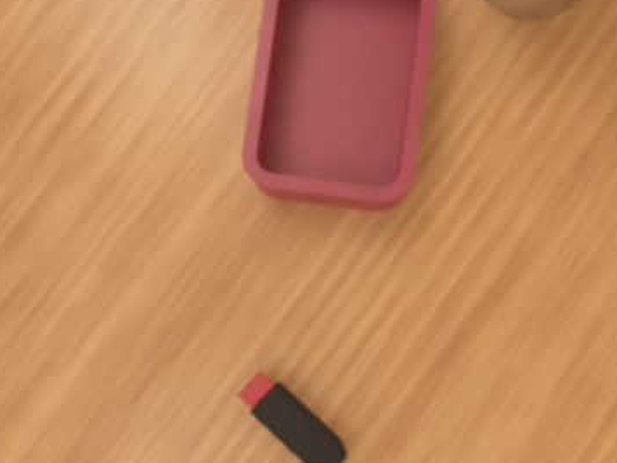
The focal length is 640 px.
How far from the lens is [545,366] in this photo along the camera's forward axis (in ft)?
0.824

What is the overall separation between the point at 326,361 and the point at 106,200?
0.370 ft

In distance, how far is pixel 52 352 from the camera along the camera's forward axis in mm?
265

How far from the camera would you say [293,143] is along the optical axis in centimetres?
26.6

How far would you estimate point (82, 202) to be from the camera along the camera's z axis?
272mm

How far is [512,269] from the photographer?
0.257 meters

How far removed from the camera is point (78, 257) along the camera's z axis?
0.883ft

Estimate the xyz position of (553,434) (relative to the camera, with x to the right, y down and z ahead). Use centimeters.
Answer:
(9.9, 8.2, 24.8)

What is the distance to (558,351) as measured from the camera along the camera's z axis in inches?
9.90

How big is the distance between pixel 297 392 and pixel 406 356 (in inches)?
1.84

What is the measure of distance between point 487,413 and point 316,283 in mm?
87

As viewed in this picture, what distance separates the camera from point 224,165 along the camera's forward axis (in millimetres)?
270

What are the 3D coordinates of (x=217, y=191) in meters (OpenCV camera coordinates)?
(-0.037, -0.016, 0.269)

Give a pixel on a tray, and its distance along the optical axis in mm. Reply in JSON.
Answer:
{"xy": [340, 73], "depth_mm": 268}

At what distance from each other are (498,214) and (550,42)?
7.7 centimetres

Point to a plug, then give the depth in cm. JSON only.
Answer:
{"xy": [293, 425], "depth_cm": 24.2}
